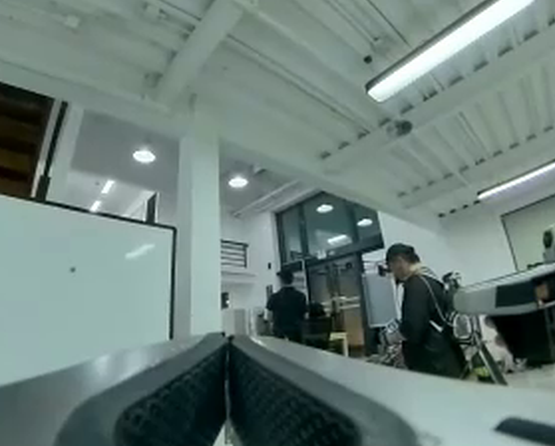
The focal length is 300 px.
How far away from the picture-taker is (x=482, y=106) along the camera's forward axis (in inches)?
103.18

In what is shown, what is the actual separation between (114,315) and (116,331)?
64mm

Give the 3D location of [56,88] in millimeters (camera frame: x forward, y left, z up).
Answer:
(1451, 1373, 835)

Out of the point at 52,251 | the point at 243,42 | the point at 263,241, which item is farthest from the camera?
the point at 263,241

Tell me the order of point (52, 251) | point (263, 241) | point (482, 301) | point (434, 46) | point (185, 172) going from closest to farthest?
point (482, 301), point (52, 251), point (434, 46), point (185, 172), point (263, 241)

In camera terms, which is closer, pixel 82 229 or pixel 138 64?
pixel 82 229

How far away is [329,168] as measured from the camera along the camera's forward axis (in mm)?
3214

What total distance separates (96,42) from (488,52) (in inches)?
114.71

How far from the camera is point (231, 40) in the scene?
1668 millimetres

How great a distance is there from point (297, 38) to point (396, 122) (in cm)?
111.9

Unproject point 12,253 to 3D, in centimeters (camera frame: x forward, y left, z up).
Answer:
(84.8, 95.5, -14.1)

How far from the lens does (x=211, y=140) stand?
2.114m

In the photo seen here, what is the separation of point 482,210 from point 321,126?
4.257 m

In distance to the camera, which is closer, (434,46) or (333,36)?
(434,46)

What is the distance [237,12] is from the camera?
1310 mm

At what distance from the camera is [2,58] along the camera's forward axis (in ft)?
3.675

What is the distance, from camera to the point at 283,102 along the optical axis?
2.327 meters

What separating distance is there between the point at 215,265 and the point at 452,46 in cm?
192.1

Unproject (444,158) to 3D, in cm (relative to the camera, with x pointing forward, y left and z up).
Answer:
(345.1, -204.4, 73.8)

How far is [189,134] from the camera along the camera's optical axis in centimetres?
205.4

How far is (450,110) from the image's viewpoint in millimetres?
2306

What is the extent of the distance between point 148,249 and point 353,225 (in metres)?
4.768

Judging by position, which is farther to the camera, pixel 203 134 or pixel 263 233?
pixel 263 233
